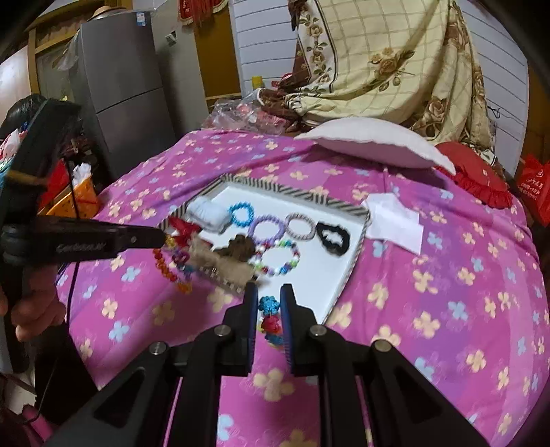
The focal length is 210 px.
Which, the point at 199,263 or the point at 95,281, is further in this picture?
the point at 95,281

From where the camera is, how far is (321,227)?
34.8 centimetres

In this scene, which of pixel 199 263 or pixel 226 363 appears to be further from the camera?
pixel 199 263

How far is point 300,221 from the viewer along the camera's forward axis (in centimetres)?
37.9

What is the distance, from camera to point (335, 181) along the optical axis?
47.4 cm

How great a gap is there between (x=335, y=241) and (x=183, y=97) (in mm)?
1806

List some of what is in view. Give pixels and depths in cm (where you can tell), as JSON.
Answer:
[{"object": "hanging floral blanket", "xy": [395, 62]}, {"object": "multicoloured bracelet", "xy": [270, 322]}, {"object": "red cushion", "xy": [477, 179]}, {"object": "grey fridge", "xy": [120, 93], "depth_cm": 86.1}]

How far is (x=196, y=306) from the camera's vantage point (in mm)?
278

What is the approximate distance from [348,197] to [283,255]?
0.215 m

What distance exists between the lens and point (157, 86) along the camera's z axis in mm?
1070

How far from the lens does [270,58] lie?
3.019 ft

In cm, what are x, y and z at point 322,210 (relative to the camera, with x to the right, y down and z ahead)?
(10.9, -4.6, 38.8)

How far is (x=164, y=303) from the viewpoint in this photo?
11.21 inches

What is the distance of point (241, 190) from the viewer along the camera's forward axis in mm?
478

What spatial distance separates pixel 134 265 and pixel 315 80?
107.6 cm

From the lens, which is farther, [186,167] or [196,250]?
[186,167]

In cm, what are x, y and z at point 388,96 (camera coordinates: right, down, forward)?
(49.8, -55.7, 60.1)

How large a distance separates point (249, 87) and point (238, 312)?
1409mm
